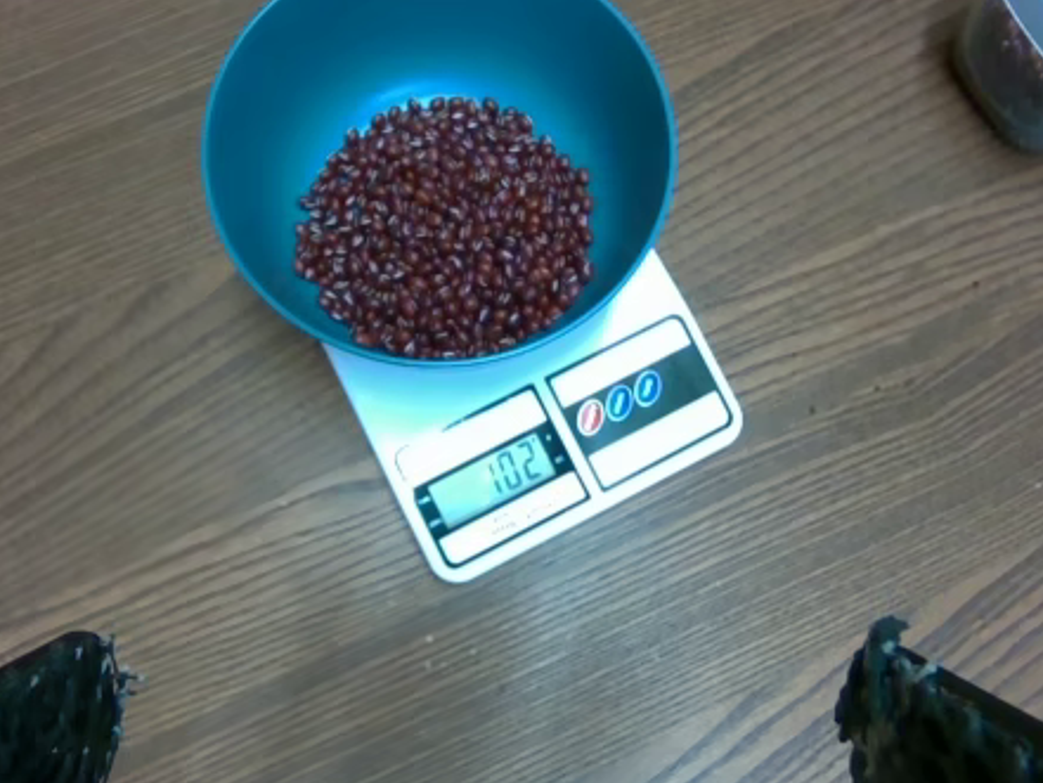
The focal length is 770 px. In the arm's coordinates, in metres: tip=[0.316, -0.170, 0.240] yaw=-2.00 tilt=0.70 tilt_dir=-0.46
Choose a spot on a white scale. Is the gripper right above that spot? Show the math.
White scale: at (519, 441)
Where the gripper would land: (473, 622)
Gap right in the image ≈ 0.018 m
Gap up in the image ≈ 0.076 m
Image right, in the arm's axes = (cos(yaw), sin(yaw)) = (cos(-2.00), sin(-2.00)) = (-0.416, -0.909)
Image up, in the arm's axes = (-sin(yaw), cos(yaw)) = (0.909, -0.416)
Move = gap right · image right + gap up · image up = 0.018 · (-0.416, -0.909) + 0.076 · (0.909, -0.416) = (0.062, -0.048) m
Target = tip + move = (0.316, -0.170) + (0.062, -0.048) = (0.378, -0.218) m
Length of the move = √(0.062² + (-0.048)²) = 0.078 m
Lined up (within 0.02 m)? 0.078 ≥ 0.02, so no
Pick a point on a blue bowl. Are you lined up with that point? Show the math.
Blue bowl: at (355, 46)
Where the gripper would land: (473, 622)
Gap right in the image ≈ -0.055 m
Gap up in the image ≈ 0.232 m
Image right, in the arm's axes = (cos(yaw), sin(yaw)) = (cos(-2.00), sin(-2.00)) = (-0.416, -0.909)
Image up, in the arm's axes = (-sin(yaw), cos(yaw)) = (0.909, -0.416)
Move = gap right · image right + gap up · image up = -0.055 · (-0.416, -0.909) + 0.232 · (0.909, -0.416) = (0.234, -0.047) m
Target = tip + move = (0.316, -0.170) + (0.234, -0.047) = (0.550, -0.217) m
Length of the move = √(0.234² + (-0.047)²) = 0.239 m
Lined up (within 0.02 m)? 0.239 ≥ 0.02, so no
